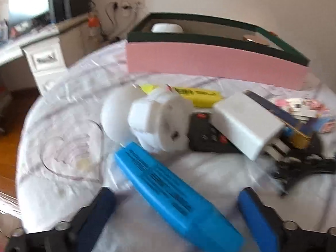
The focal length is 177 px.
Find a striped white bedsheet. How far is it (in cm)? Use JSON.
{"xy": [70, 113], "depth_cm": 16.1}
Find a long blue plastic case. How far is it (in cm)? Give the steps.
Pixel: (175, 199)
Edges: (163, 219), (190, 186)
Span in the image = √((190 − 163)² + (219 − 186)²) = 43 px
Physical span ≈ 2.3 cm
Depth = focal length × physical span / span in the image = 177 × 2.3 / 43 = 9.5 cm
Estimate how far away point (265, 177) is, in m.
0.122
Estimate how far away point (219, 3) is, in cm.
94.6
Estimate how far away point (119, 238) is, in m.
0.089
